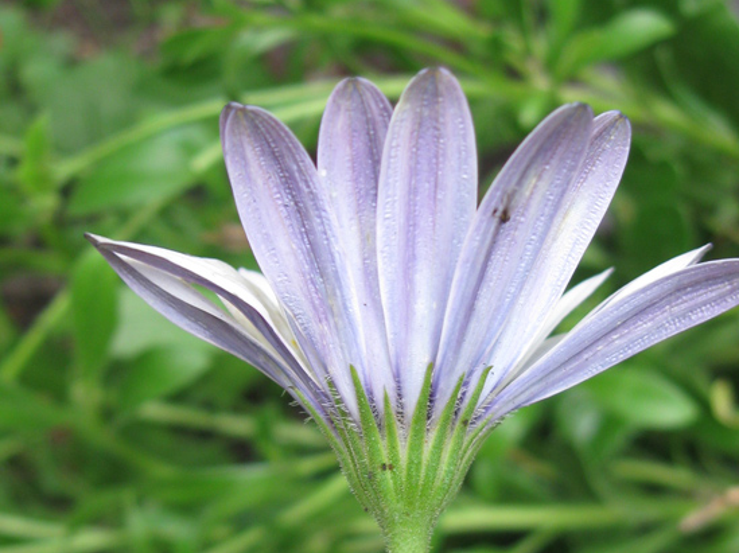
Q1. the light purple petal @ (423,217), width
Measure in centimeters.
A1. about 0.8 cm

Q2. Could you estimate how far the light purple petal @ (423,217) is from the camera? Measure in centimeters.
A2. about 12.0 cm

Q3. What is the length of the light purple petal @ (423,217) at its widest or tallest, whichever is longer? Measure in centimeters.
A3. about 2.8 cm

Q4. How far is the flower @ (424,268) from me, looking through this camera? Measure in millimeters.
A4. about 121 mm

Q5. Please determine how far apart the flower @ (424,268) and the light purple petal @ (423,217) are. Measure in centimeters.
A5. about 0.4 cm

